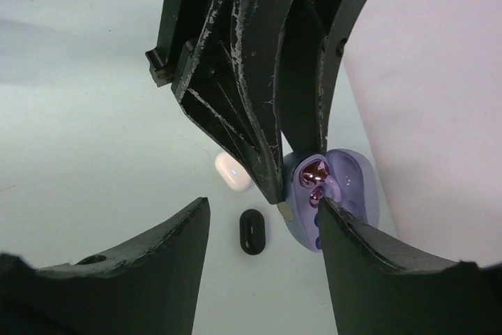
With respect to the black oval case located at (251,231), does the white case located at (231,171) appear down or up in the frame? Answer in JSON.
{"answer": "up"}
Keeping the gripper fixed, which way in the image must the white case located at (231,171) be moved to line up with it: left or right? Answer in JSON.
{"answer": "right"}
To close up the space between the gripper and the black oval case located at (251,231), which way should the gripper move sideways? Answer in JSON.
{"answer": "left"}
